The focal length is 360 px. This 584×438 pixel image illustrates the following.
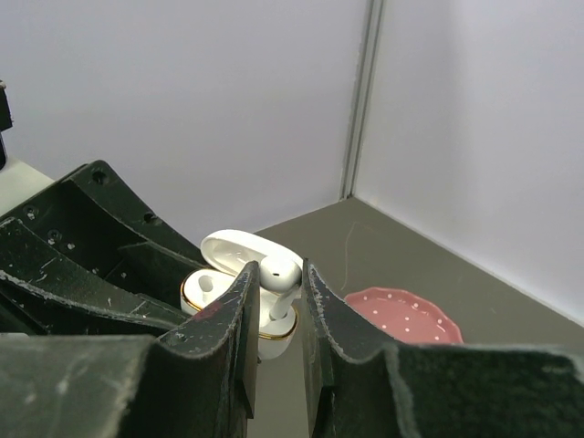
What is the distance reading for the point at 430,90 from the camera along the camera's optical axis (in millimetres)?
720

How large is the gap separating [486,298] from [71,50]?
764 mm

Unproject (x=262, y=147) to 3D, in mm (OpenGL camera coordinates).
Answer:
(-62, 156, -750)

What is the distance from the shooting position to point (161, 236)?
7.20 inches

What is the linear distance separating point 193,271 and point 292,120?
0.650 metres

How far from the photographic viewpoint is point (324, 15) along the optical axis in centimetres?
69.6

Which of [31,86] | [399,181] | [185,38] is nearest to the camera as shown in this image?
[31,86]

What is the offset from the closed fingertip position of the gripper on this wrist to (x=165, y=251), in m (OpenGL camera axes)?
(-0.059, 0.005, -0.029)

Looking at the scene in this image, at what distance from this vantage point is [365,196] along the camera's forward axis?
0.952 meters

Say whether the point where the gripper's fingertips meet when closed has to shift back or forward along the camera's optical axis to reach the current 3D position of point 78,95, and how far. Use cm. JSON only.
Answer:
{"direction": "forward", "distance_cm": 35.6}

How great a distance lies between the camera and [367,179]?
0.928 m

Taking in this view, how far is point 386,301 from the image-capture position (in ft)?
1.970

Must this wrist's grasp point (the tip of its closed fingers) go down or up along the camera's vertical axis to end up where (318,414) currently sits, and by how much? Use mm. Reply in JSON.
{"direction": "down", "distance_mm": 23}

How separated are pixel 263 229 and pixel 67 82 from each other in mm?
440

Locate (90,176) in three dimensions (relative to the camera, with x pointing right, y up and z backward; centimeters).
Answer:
(-10.1, 2.3, -17.8)

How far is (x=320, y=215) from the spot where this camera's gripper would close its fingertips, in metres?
0.705

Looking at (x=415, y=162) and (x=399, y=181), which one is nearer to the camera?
(x=415, y=162)

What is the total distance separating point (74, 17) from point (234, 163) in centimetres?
34.6

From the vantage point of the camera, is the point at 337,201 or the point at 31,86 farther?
the point at 337,201

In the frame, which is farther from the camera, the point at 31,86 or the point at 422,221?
the point at 422,221

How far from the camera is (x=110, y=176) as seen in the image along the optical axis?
0.185 meters

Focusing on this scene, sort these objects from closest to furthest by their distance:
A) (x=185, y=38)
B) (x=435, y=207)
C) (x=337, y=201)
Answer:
(x=185, y=38)
(x=435, y=207)
(x=337, y=201)

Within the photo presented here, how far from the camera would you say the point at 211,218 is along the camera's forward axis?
0.748 m

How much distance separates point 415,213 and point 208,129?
1.653 feet

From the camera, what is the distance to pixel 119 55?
0.515m

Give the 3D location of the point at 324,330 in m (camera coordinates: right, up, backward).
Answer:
(0.007, -0.025, -0.081)

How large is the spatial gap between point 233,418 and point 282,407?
42.9cm
